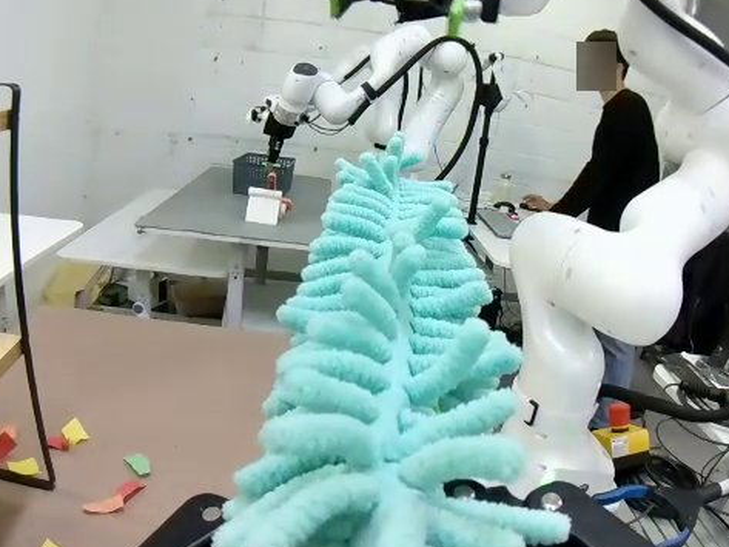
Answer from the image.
farther from camera (pixel column 2, row 355 vs pixel column 631, row 281): Pixel column 631, row 281
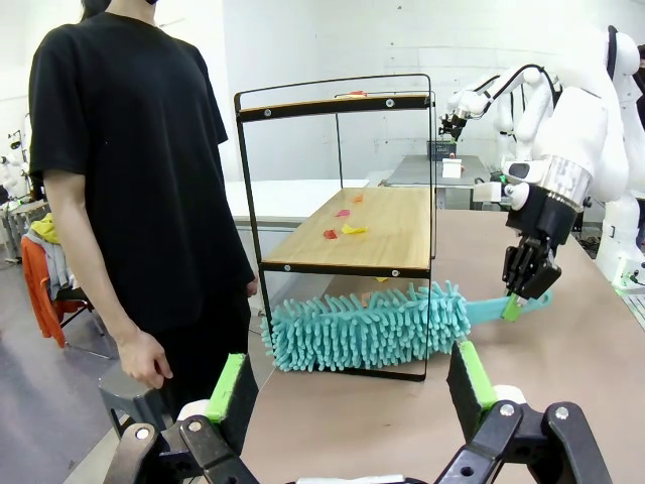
farther from camera (pixel column 341, row 77 vs the duster at column 368, row 328): Pixel column 341, row 77
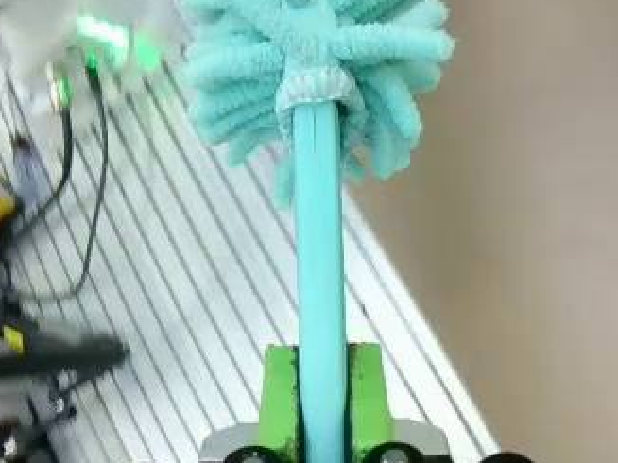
farther from camera (pixel column 144, row 235 vs pixel column 314, row 131): Pixel column 144, row 235
